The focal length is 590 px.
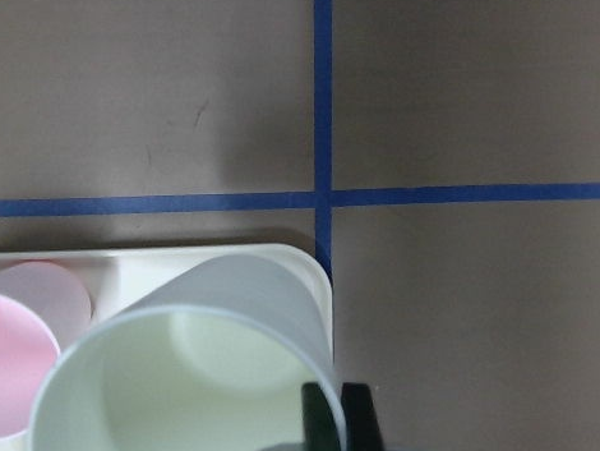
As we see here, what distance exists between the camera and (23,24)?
1.037 feet

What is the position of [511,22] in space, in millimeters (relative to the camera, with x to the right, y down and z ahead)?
(119, -115, 332)

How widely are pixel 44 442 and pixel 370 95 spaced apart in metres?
0.25

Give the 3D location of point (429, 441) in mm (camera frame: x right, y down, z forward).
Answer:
(85, 141, 392)

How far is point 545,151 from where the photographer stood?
35.1cm

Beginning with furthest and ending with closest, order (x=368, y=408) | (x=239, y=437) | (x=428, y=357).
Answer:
(x=428, y=357) → (x=239, y=437) → (x=368, y=408)

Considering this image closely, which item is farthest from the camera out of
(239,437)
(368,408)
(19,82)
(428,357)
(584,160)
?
(428,357)

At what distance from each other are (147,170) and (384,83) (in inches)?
5.70

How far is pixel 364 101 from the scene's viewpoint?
33.8cm

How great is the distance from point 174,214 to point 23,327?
108 millimetres

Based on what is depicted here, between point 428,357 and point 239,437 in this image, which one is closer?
point 239,437

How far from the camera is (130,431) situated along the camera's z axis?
0.19m

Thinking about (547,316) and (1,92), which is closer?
(1,92)

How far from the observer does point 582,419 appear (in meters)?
0.39

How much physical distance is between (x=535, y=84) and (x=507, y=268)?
11.1 cm

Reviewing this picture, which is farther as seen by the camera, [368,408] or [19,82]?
[19,82]

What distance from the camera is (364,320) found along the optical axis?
36.9 centimetres

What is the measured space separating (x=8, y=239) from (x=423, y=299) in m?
0.25

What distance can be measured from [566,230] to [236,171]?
0.667ft

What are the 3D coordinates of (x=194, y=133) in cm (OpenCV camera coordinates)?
(-6.0, -5.2, 33.6)

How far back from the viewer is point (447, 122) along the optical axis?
0.34m

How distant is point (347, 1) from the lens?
32.4 centimetres

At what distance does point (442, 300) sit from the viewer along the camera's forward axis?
36.9cm
